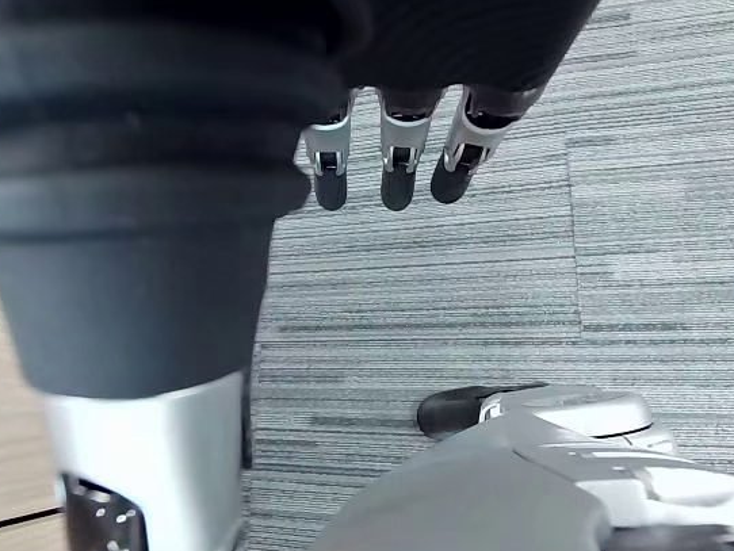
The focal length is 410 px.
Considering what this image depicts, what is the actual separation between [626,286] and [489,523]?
0.574 metres

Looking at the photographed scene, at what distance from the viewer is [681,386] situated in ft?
1.703

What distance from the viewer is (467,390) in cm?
55.8

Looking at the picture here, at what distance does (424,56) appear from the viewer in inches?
2.81

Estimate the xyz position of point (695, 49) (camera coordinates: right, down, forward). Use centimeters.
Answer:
(47.2, -32.6, 62.8)

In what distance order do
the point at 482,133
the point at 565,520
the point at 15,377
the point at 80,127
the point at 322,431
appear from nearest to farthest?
the point at 80,127 < the point at 565,520 < the point at 482,133 < the point at 15,377 < the point at 322,431

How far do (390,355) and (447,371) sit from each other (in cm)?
8.3

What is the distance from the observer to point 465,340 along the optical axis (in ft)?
1.914

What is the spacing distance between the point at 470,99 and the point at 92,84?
10.4cm

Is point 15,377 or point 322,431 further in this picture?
point 322,431

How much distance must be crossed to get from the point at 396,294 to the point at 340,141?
491 millimetres

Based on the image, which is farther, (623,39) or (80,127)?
(623,39)

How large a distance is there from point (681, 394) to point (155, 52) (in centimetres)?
64.7

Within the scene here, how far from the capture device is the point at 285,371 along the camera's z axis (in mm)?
624

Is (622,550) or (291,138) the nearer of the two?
(291,138)

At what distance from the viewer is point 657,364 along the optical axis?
530 mm

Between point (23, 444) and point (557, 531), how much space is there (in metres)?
0.468

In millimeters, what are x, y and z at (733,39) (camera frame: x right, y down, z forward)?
(524, -337, 621)

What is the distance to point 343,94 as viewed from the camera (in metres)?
0.063

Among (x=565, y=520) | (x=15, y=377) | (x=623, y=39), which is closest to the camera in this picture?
(x=565, y=520)

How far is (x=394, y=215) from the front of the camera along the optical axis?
65.7 cm

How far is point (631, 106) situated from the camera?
62.4 centimetres

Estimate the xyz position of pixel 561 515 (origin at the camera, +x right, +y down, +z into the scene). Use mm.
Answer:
(40, 50, 85)
